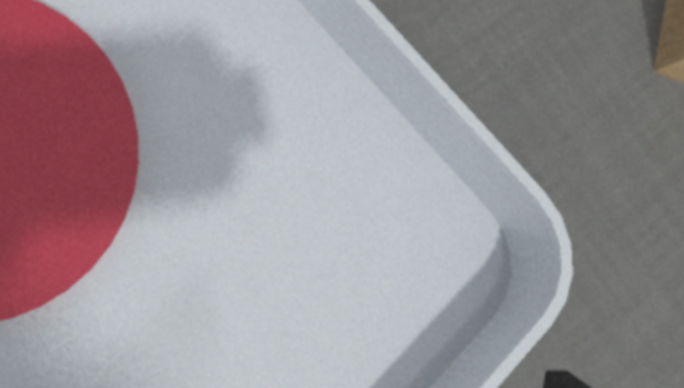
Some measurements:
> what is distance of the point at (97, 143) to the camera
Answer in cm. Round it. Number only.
22
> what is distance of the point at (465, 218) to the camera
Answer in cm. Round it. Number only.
26
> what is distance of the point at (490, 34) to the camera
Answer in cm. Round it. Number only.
28
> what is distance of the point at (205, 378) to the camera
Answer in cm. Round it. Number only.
23
